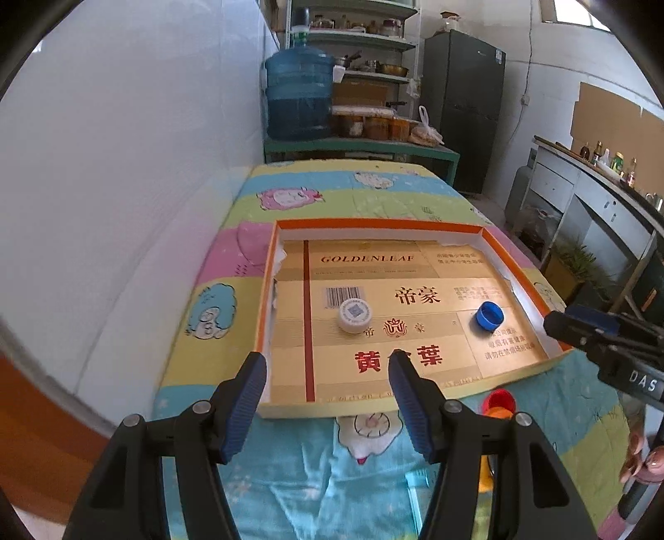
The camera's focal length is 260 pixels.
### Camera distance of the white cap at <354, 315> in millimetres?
Approximately 214 millimetres

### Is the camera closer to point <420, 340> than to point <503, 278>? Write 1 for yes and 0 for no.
1

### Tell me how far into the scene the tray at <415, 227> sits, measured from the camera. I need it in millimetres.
Approximately 321 millimetres

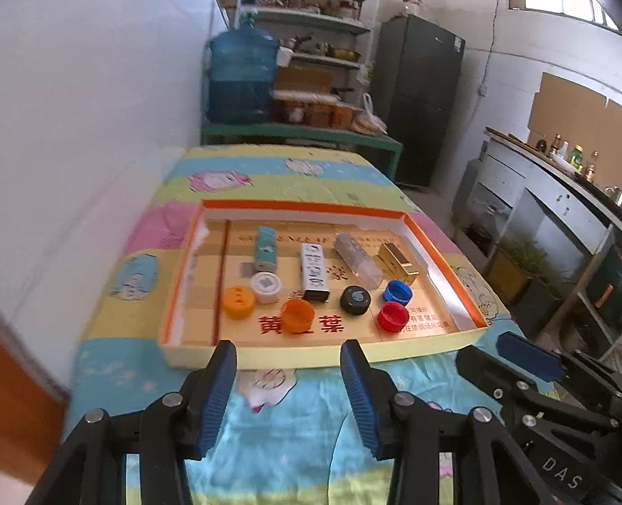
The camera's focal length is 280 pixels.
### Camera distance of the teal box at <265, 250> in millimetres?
Approximately 289 millimetres

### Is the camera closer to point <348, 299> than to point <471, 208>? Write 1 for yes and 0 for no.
1

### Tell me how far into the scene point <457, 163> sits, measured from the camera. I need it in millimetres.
Approximately 1991 millimetres

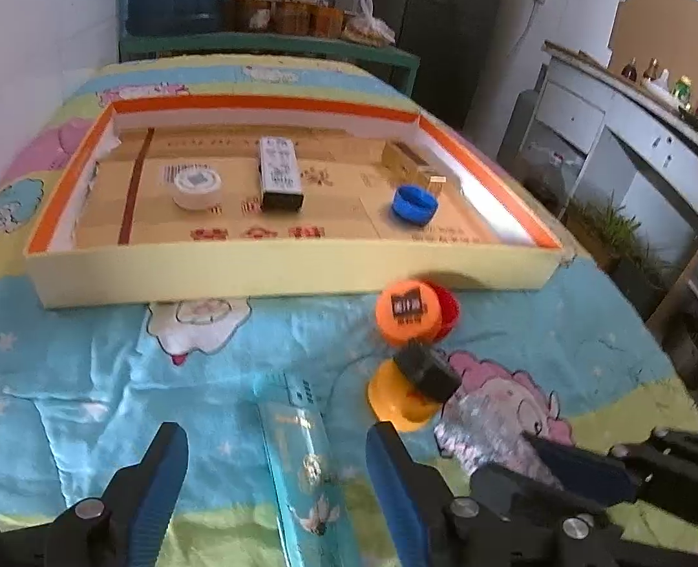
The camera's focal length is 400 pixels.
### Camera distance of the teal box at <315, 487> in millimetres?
Approximately 113 millimetres

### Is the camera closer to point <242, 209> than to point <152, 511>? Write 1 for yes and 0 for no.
0

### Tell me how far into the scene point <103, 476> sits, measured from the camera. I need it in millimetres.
Approximately 102 millimetres

